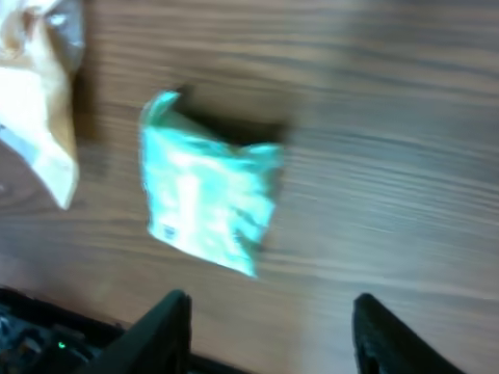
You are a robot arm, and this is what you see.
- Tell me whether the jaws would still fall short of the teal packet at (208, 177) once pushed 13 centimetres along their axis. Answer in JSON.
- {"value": false}
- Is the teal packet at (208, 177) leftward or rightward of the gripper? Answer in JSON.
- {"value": "left"}
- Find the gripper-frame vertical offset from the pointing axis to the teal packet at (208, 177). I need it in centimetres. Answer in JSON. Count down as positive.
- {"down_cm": -0.1}
